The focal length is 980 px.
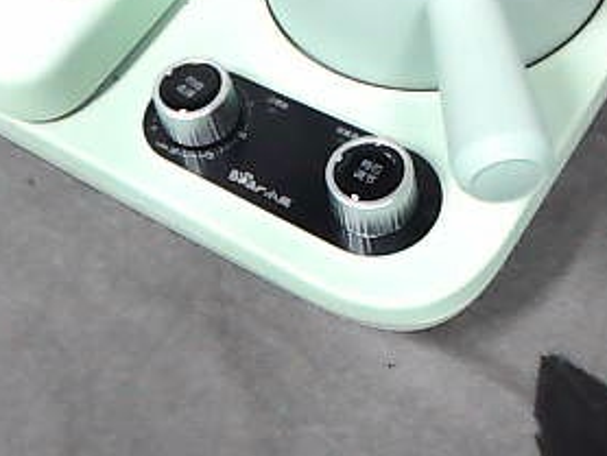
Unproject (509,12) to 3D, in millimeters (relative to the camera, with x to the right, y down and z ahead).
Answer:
(76, -80, 363)

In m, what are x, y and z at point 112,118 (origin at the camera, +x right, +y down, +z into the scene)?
(-0.082, -0.047, 0.414)

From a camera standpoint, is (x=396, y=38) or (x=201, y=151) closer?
(x=396, y=38)

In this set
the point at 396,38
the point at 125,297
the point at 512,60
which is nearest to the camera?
the point at 512,60

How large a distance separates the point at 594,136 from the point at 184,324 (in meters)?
0.20

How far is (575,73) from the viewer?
15.58 inches

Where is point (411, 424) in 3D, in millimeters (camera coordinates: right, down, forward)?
(41, 75, 390)

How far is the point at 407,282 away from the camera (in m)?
0.36

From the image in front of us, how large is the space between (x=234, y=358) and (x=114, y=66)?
0.14 metres

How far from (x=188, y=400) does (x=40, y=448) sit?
64 millimetres

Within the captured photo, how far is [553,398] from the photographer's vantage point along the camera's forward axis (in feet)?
0.39

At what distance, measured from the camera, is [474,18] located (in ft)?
1.10

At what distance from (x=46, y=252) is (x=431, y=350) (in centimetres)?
18.0

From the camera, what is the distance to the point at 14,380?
0.42 meters

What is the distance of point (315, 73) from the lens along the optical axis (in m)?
0.41

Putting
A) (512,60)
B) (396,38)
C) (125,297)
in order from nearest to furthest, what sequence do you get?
(512,60) < (396,38) < (125,297)

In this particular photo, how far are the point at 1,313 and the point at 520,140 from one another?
251 mm

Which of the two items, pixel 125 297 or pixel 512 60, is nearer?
pixel 512 60

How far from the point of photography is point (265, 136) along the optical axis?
39.8 cm

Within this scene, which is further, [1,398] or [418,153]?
[1,398]

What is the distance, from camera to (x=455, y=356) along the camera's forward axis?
15.78 inches

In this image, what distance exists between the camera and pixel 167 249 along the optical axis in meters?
0.44
